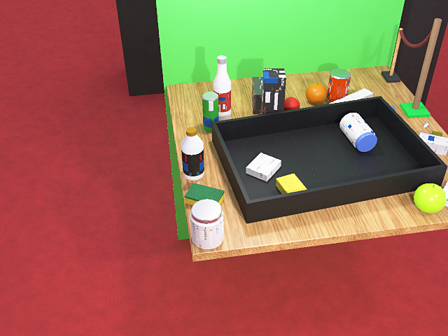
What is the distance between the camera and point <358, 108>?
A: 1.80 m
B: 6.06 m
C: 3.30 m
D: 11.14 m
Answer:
A
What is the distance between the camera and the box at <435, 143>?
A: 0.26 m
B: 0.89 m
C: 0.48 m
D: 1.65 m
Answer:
D
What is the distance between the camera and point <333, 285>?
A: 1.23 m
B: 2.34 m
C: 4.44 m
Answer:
B
